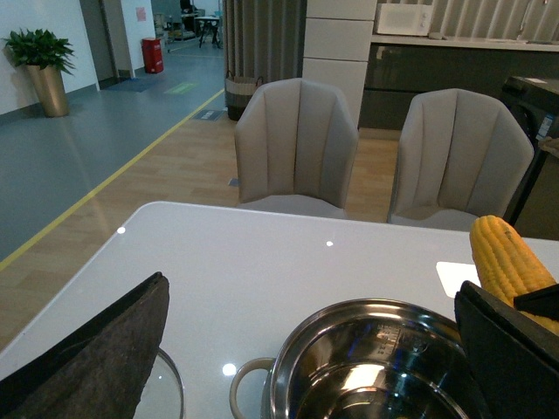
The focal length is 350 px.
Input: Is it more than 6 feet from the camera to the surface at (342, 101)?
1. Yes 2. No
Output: 2.
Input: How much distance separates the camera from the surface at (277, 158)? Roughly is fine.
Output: 5 feet
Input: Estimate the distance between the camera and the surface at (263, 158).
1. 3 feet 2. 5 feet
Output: 2.
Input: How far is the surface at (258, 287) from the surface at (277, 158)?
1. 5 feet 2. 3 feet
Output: 2.
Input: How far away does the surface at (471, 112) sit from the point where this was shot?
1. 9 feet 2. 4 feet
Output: 2.
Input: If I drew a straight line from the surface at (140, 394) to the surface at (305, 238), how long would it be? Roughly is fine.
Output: 2 feet
